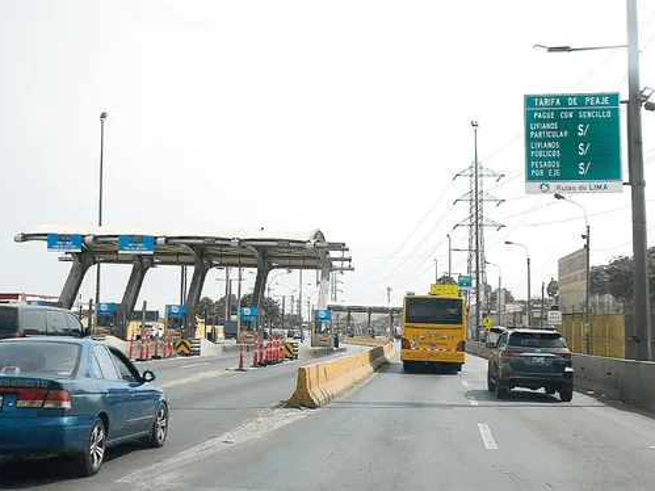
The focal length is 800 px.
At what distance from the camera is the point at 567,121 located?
2223 cm

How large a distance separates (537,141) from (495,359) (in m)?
6.17

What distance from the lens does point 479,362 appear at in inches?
1896

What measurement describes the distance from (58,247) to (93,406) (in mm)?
43431

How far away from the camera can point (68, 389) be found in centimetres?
818

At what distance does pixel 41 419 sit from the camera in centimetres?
794

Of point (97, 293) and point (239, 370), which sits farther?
point (97, 293)

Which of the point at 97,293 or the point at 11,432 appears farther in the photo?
the point at 97,293

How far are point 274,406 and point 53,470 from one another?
8515 millimetres

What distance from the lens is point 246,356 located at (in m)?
43.8

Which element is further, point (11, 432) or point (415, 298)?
point (415, 298)

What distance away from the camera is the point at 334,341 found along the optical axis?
2649 inches

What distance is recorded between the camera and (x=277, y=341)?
36.6 m

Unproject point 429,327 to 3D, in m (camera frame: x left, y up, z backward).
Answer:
(-4.06, -3.26, -31.82)

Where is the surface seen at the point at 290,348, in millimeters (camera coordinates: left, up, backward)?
(1841, -5153, -39906)

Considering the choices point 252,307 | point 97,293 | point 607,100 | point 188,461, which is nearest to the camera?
point 188,461

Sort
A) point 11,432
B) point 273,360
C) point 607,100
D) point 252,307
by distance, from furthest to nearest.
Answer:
point 252,307 > point 273,360 > point 607,100 > point 11,432

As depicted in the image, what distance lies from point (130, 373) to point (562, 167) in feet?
49.9

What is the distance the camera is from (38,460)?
952 centimetres

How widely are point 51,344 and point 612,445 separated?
852 cm

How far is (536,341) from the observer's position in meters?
21.1

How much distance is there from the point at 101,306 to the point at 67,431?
51.4 metres

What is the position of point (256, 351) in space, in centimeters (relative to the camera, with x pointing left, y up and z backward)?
(294, -439, -3310)
